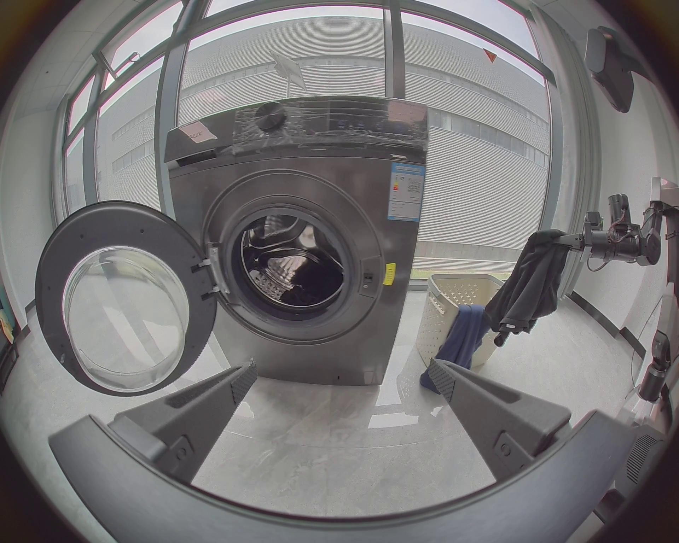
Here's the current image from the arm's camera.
**If you measured straight from the point at [488, 365] to the point at [381, 143] with a ruler, what would you get?
A) 0.96 m
B) 1.95 m**
A

**Looking at this photo, what's the depth of the point at [343, 334]?
A) 1.90 m
B) 0.77 m
C) 1.21 m
D) 0.49 m**
D

**Report the depth value at the point at [415, 328].
A) 0.61 m
B) 0.90 m**
B

**Which is farther away in this picture, the point at [381, 143] or the point at [488, 365]?
A) the point at [381, 143]
B) the point at [488, 365]**
B

**Looking at this photo, what's the depth of the point at [239, 159]?
A) 0.58 m
B) 0.30 m
C) 0.08 m
D) 0.16 m**
B

**How far apart are the point at [415, 328] and the point at [343, 334] in real space, point to point?
A) 0.58 m
B) 0.95 m
C) 1.54 m
D) 2.52 m**
A

**The point at [440, 324] — depth?
A) 1.39 m
B) 0.90 m
C) 0.58 m**
C

**How far is the point at [461, 194] to the point at [239, 159]?
A) 1.24 m
B) 0.27 m
C) 0.58 m
D) 2.66 m**
A

